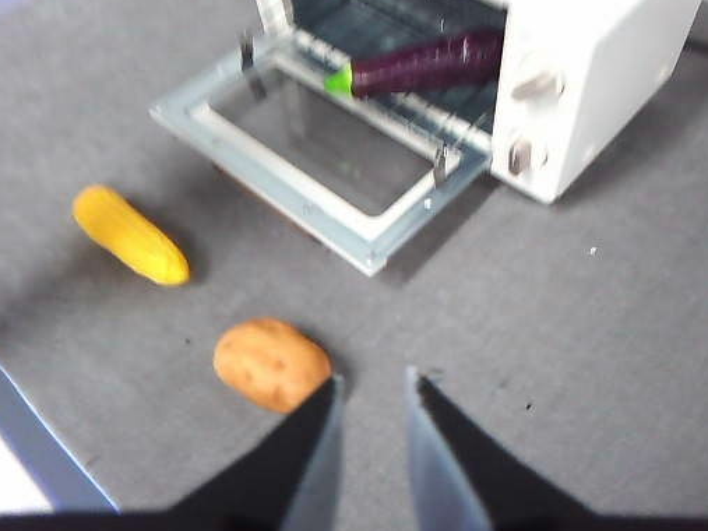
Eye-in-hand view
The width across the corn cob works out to 4.1 cm.
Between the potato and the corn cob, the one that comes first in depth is the potato.
